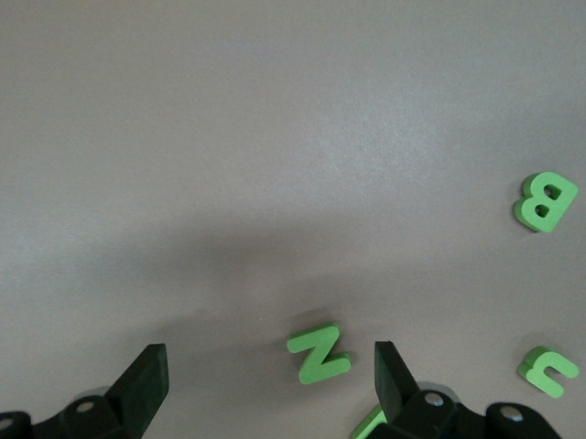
Operator: How far is the small green letter at (550, 194) from where the picture was taken?
Robot: The image puts the small green letter at (550, 194) at a depth of 7.9in.
Operator: How wide should I open the fingers to get around the small green letter at (550, 194)?
Robot: A gripper closing on the small green letter at (550, 194) needs an opening of about 1.0in.
